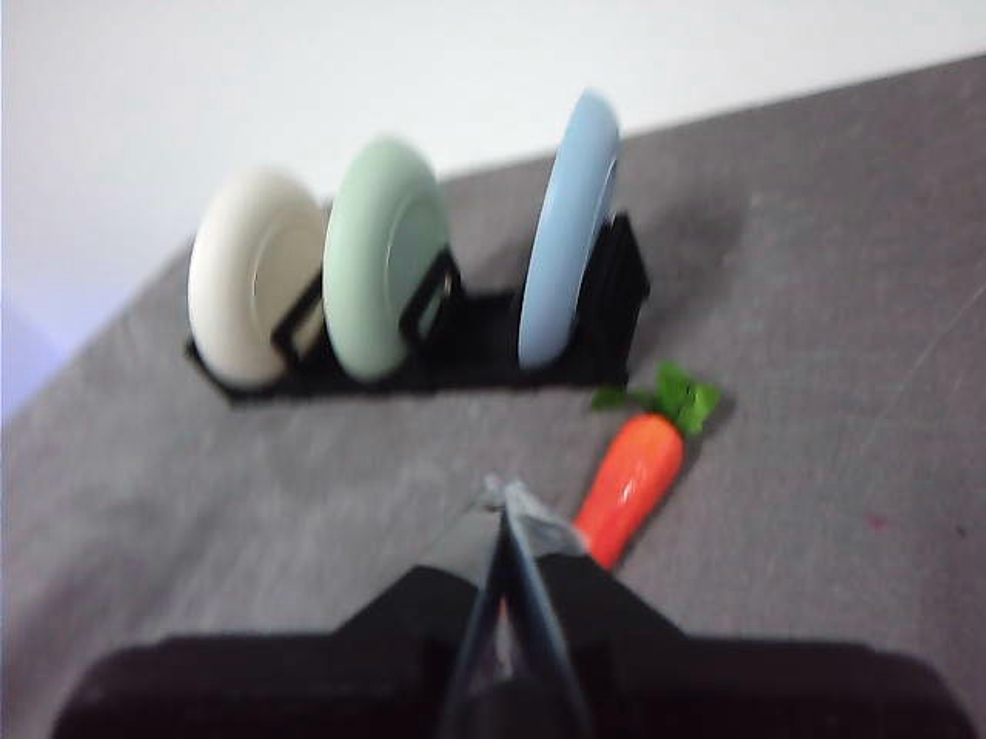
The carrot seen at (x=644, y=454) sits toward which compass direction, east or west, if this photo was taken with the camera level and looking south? West
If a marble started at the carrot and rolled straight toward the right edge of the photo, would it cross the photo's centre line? No
